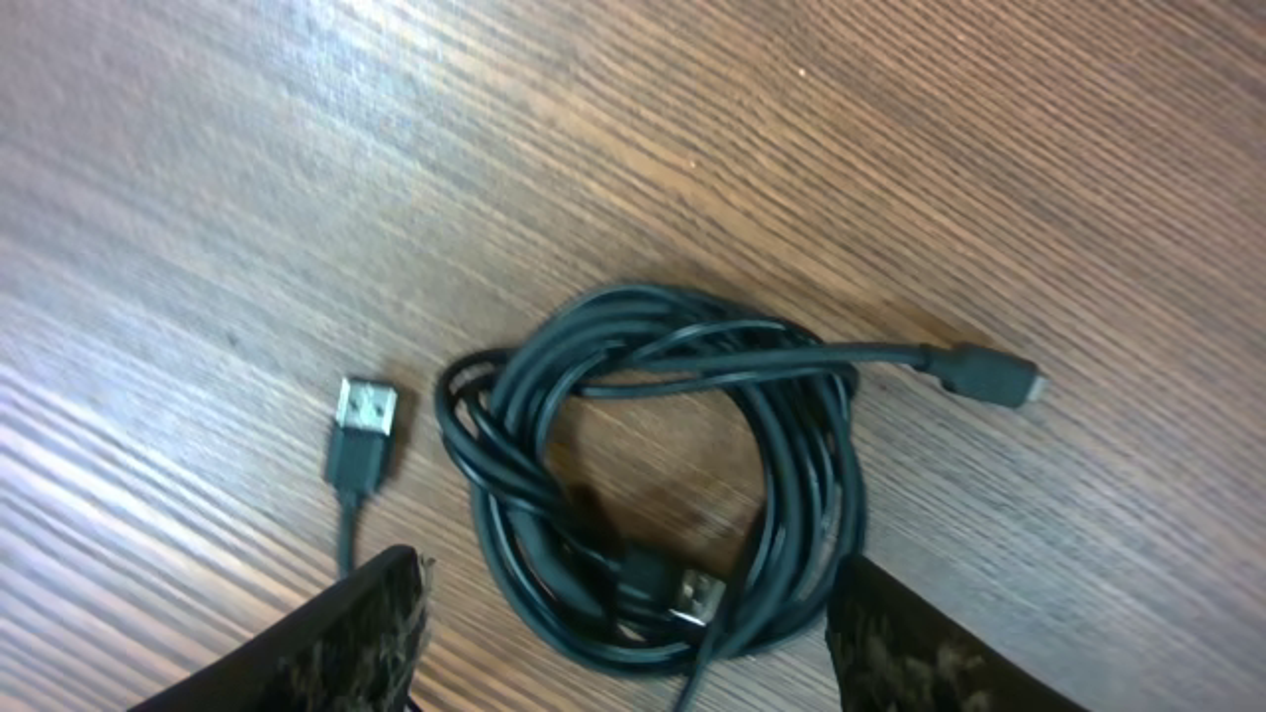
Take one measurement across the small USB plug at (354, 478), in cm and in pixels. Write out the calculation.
True span ≈ 1.3 cm
Edges: (326, 474), (379, 482)
Span in pixels = √((379 - 326)² + (482 - 474)²) = 54 px
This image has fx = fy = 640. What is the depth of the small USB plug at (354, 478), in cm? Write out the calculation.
Depth = focal length · true span / span in pixels = 640 · 1.3 / 54 = 15.4 cm
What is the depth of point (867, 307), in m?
0.160
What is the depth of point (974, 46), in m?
0.149
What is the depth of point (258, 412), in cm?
16.7
